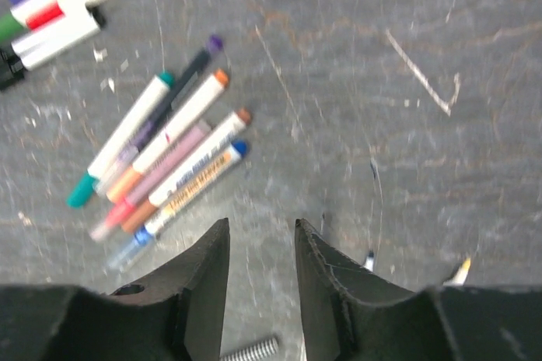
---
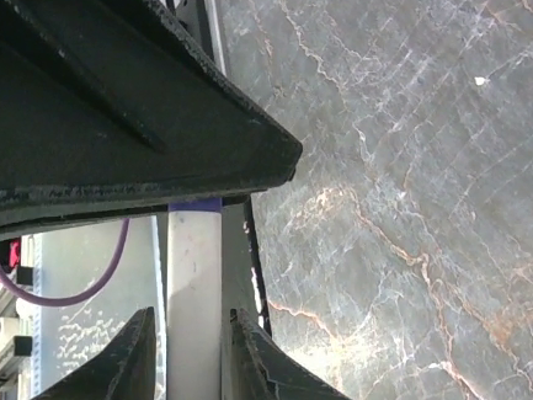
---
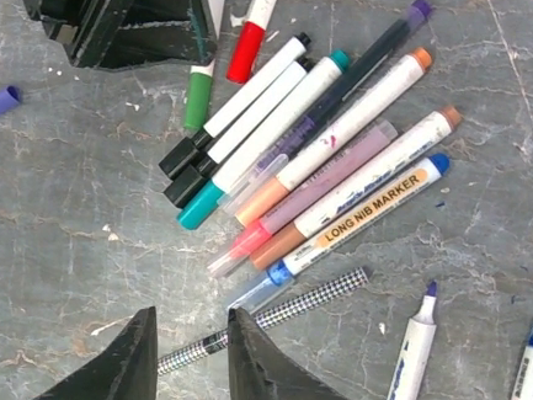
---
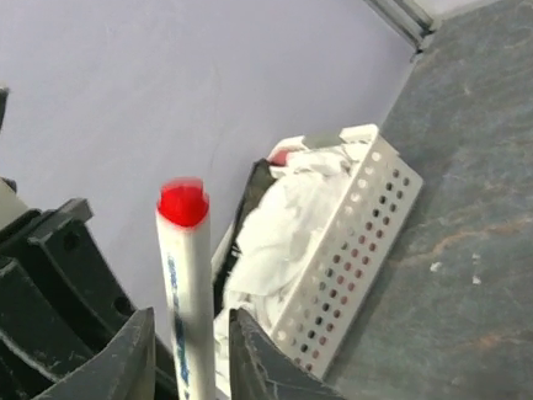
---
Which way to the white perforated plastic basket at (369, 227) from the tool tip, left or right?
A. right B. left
A
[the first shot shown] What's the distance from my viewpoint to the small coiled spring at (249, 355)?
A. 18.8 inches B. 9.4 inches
B
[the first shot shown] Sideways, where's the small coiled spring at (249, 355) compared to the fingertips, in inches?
Left: 0.4 inches
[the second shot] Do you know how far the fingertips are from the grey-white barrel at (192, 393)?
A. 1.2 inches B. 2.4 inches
A
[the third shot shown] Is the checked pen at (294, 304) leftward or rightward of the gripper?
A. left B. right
B
